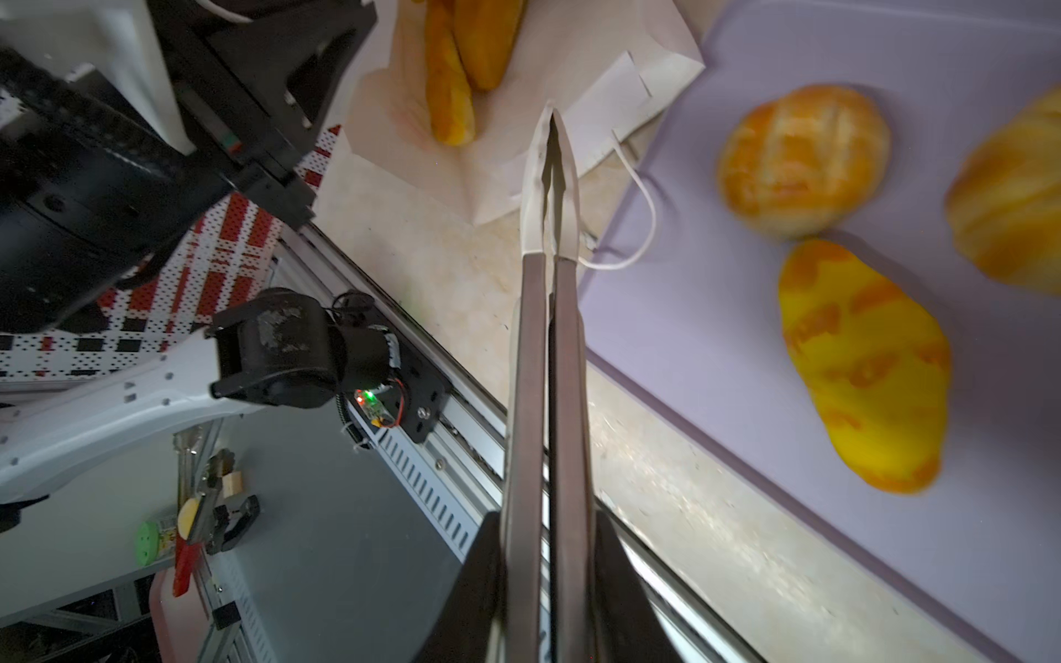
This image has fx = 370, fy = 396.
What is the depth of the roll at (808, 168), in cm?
19.4
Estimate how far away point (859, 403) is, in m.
0.183
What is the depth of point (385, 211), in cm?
44.4
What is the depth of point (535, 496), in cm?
7.6
